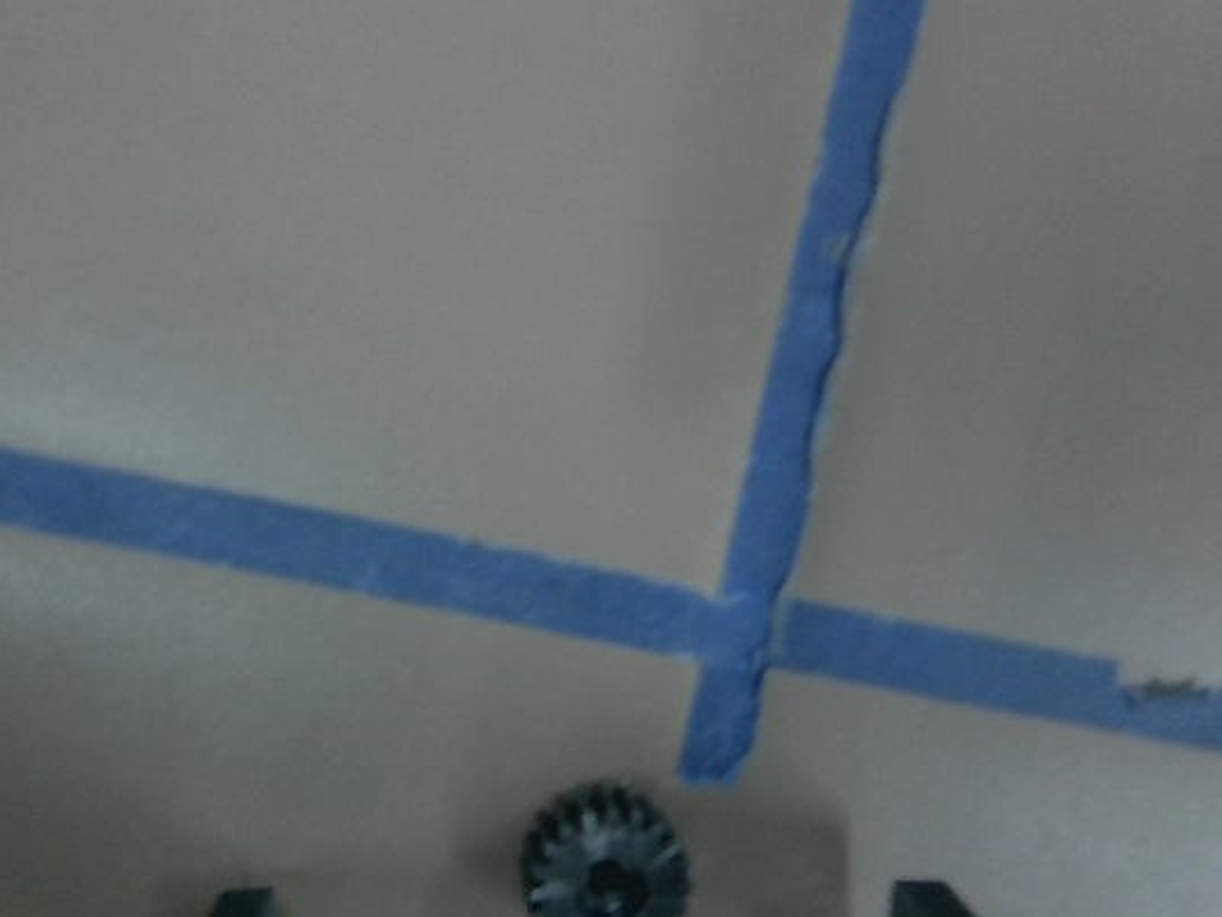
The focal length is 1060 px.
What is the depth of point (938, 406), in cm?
14.7
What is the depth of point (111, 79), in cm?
13.7
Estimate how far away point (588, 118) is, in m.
0.14
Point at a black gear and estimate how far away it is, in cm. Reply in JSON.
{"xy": [608, 883], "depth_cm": 14.7}
